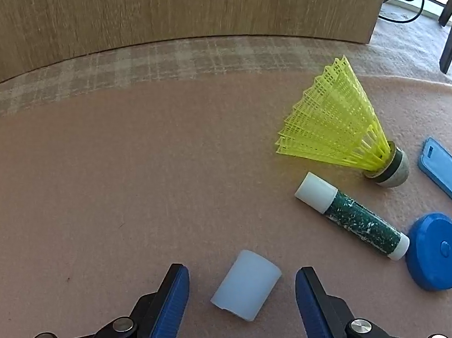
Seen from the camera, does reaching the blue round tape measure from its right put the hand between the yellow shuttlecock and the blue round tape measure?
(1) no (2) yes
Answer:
1
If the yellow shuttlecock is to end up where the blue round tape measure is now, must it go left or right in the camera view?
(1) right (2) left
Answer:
1
